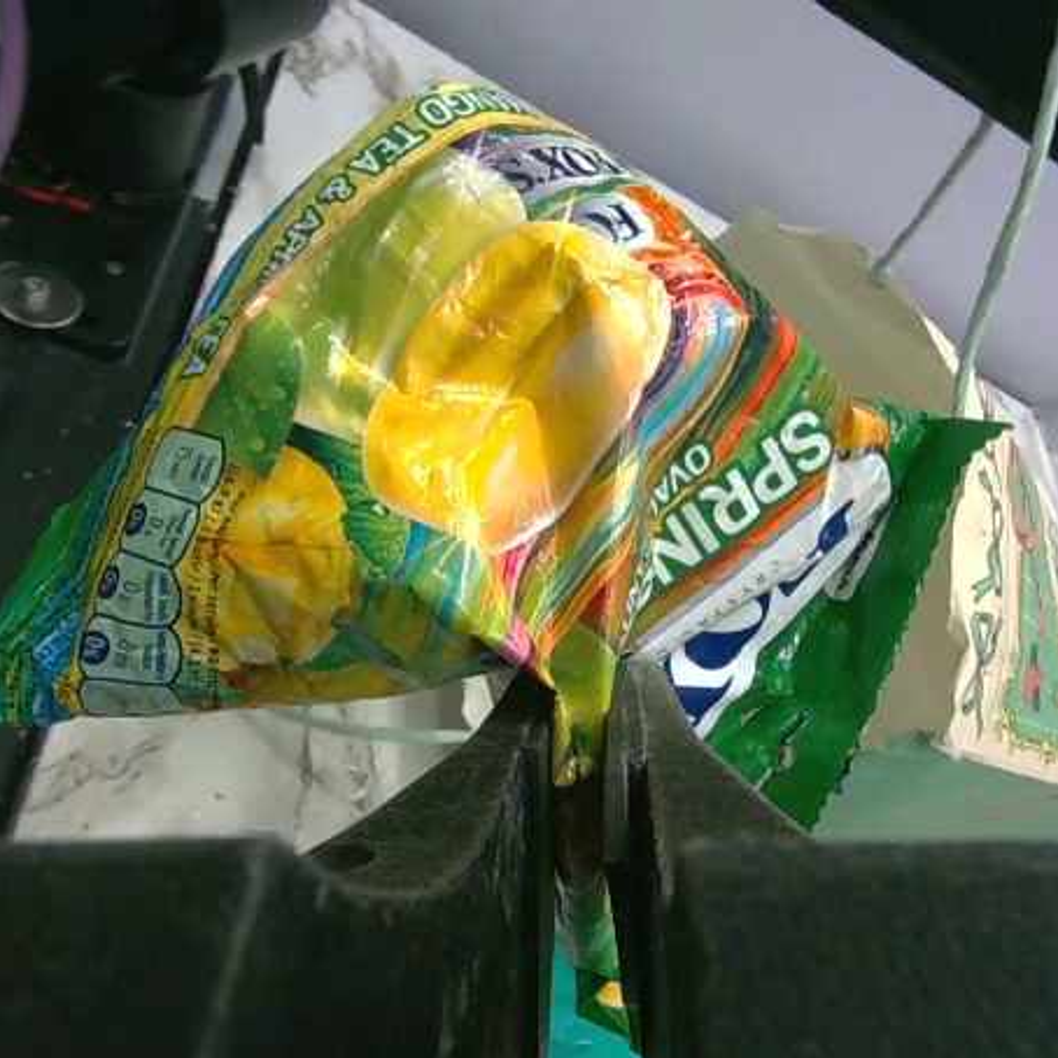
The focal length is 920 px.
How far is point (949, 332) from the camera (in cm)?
83.9
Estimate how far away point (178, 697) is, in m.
0.119
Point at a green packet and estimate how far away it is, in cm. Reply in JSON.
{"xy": [476, 420], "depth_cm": 11.6}
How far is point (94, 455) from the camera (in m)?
0.326
